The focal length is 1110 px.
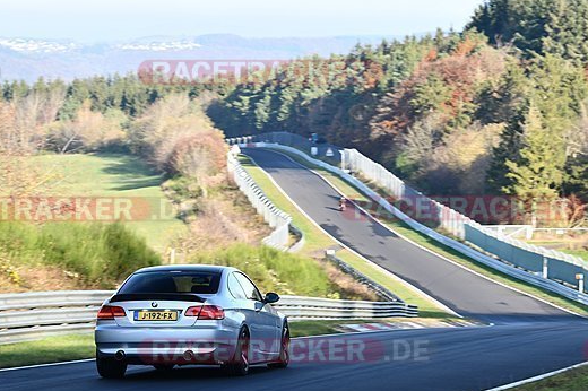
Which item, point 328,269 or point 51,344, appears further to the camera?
point 328,269

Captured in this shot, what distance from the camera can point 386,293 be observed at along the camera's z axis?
4817 centimetres

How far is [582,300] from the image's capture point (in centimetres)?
5176

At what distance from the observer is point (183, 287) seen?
1511 centimetres

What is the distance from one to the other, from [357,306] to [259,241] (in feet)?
80.3

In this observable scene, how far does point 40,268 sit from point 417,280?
30080 millimetres

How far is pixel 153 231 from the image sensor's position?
6837 cm

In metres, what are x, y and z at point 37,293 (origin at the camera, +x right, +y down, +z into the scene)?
(-4.97, 1.90, 21.34)

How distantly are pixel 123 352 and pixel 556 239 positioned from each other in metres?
65.6

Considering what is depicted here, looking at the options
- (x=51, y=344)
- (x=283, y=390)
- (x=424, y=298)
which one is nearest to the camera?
(x=283, y=390)

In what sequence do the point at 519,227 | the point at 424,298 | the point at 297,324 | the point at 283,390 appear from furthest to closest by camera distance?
the point at 519,227 → the point at 424,298 → the point at 297,324 → the point at 283,390

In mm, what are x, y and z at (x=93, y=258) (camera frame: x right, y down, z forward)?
(-5427, 1696, 29805)

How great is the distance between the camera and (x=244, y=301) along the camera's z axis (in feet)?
51.0

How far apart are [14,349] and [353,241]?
48.4m

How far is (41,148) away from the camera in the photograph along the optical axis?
3734 centimetres

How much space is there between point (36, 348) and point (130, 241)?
1192cm

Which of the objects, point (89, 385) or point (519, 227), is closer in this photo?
point (89, 385)

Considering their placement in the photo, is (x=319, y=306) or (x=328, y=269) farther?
(x=328, y=269)

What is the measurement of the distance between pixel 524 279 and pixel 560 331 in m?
28.0

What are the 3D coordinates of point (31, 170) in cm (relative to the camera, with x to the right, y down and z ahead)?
(-822, -79, 3453)

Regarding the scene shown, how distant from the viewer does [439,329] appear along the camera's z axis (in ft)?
110

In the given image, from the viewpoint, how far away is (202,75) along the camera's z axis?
164ft

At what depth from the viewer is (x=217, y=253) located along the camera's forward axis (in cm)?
4067
